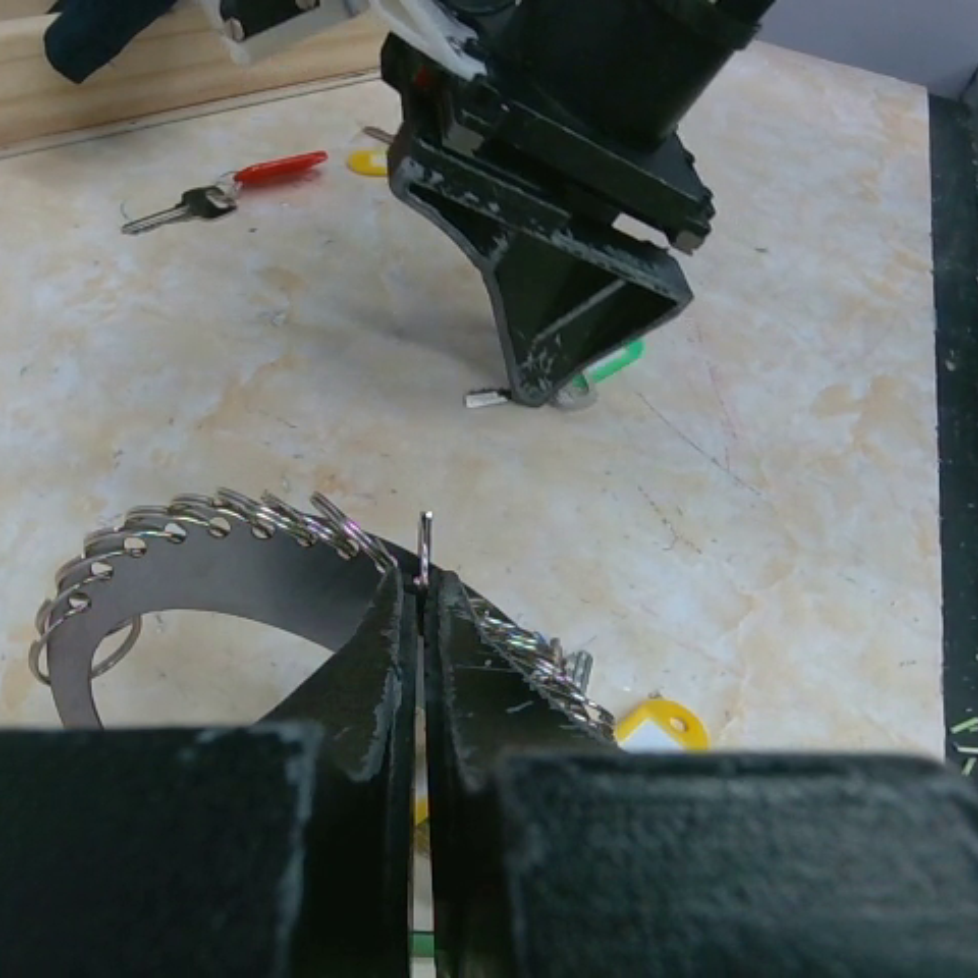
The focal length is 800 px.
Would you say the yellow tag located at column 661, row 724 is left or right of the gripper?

The answer is right.

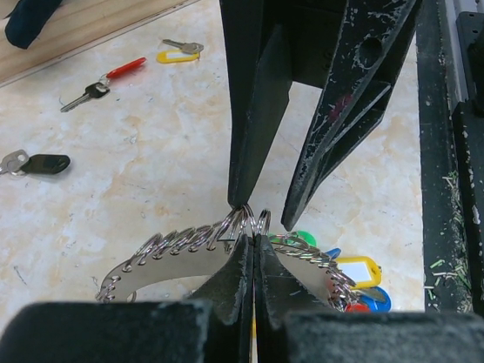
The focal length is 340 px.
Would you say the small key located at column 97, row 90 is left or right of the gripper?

The answer is left.

